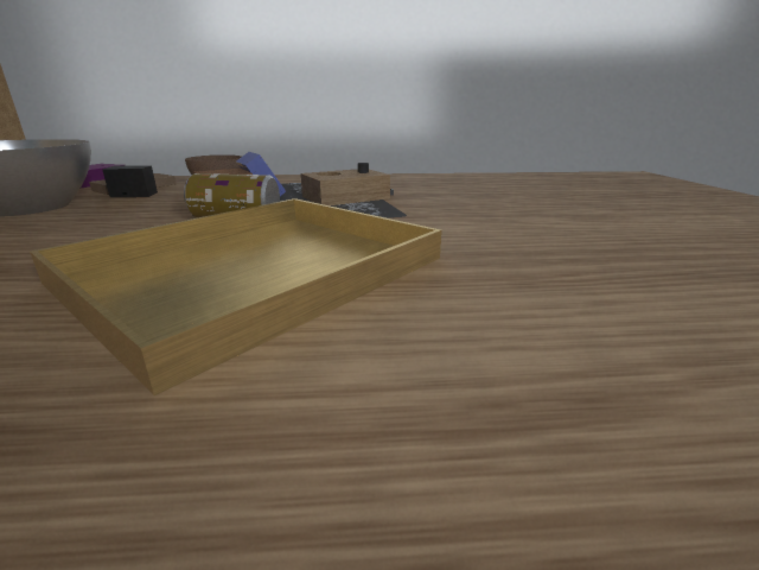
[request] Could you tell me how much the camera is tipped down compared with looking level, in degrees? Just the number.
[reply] 24
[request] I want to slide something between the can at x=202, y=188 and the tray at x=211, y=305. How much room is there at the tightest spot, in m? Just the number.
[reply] 0.010
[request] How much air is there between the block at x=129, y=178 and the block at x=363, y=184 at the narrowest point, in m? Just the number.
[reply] 0.291
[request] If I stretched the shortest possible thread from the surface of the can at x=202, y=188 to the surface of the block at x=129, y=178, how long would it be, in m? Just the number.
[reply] 0.206
